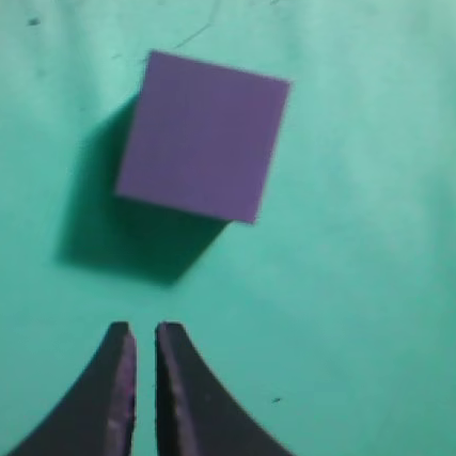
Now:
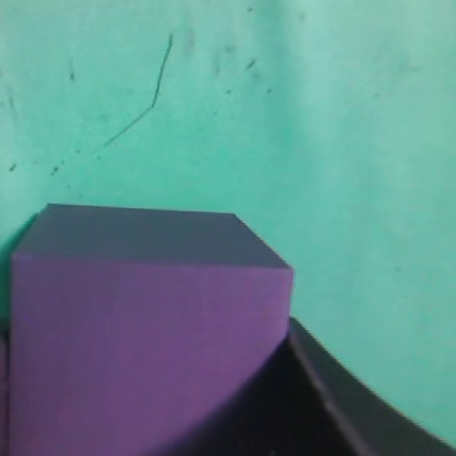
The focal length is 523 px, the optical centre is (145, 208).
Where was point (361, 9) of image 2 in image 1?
out of view
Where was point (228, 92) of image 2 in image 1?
[257, 18]
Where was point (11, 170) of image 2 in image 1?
[115, 57]
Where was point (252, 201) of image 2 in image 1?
hidden
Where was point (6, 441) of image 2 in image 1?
on the gripper
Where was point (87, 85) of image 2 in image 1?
[168, 8]
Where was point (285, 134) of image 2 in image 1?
[294, 48]
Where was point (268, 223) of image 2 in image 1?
hidden
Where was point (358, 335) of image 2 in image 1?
[342, 198]
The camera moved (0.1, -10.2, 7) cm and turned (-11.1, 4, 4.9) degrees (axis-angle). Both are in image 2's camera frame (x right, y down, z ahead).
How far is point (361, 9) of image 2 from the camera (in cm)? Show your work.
Same point in image 1: out of view, so can't triangulate
Depth ≈ 15.0 cm
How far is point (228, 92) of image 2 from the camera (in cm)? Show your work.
Same point in image 1: (257, 18)
Lens distortion: small
Without the rotation = (257, 18) rotated by (11.1, -4, -4.9) degrees = (206, -112)
Parallax in y = -112 − 92 = -204 px
Pixels from centre = -112 − 208 = -320 px
Depth = (focal length × move down − pixels from centre × move ahead) / parallax = (523 × (-10.2) − (-320) × 7) / (-204) = (-5334.6 − (-2240)) / (-204) = -3094.6 / (-204) = 15.2 cm
